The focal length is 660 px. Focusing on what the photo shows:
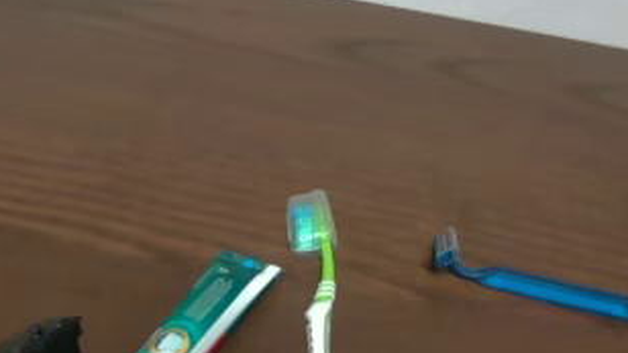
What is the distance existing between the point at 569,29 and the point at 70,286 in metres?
0.478

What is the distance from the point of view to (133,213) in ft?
1.160

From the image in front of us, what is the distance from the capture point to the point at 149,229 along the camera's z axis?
346 millimetres

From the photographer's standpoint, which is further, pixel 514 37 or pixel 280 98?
pixel 514 37

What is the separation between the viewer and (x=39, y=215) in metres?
0.346

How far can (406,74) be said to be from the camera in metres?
0.502

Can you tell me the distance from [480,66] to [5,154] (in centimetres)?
34.7

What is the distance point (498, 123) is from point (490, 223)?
11.1 centimetres

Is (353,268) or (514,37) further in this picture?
(514,37)

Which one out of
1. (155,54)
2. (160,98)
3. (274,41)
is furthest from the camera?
(274,41)

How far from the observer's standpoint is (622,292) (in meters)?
0.344

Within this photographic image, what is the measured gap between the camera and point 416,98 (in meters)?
0.476

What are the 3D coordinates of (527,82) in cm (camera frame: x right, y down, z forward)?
(17.3, -7.6, 51.6)

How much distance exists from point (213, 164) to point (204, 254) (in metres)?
0.071

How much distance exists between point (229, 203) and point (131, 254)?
0.194 feet

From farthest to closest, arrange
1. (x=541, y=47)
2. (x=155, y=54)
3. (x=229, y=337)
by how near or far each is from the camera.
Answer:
(x=541, y=47) → (x=155, y=54) → (x=229, y=337)

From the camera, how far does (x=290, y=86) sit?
0.469 m

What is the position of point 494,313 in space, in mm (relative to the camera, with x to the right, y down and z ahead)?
(89, 67, 324)

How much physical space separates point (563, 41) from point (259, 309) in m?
0.417

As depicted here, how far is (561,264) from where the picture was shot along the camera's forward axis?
0.356m

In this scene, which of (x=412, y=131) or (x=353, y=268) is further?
(x=412, y=131)

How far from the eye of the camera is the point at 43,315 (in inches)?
11.85

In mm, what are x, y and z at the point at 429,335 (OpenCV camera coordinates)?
(54, 73, 311)
